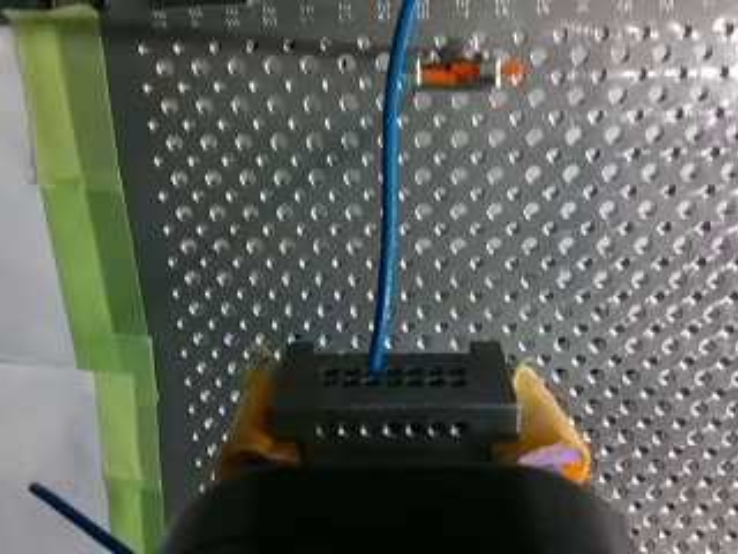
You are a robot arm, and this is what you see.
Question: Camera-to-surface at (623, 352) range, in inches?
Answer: 15.8in

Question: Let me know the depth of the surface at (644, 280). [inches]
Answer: 15.3in

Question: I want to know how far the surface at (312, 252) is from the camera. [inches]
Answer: 16.0in

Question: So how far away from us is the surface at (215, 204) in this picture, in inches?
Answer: 15.9in

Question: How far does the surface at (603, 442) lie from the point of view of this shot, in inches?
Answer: 16.5in

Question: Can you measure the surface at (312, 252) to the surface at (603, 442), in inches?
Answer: 8.3in

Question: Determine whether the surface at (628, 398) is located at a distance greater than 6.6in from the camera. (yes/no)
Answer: yes

